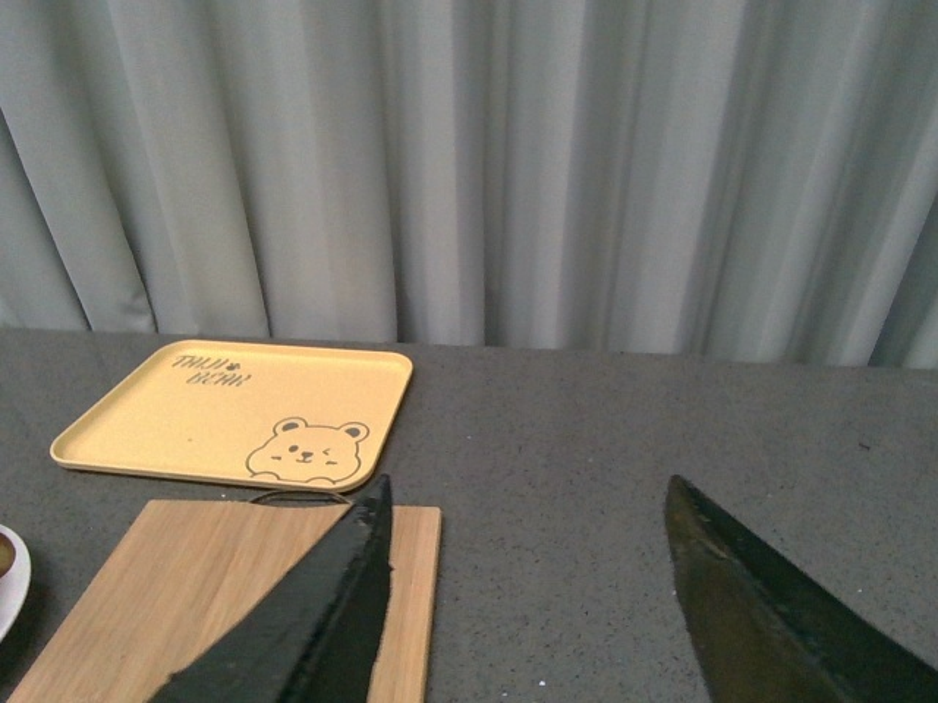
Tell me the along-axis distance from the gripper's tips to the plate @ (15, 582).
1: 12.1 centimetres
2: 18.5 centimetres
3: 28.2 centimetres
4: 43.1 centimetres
2
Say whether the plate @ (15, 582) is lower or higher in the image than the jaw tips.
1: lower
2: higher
1
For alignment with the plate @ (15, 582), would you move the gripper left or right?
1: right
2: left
2
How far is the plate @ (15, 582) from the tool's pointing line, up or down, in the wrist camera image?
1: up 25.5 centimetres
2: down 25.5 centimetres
2
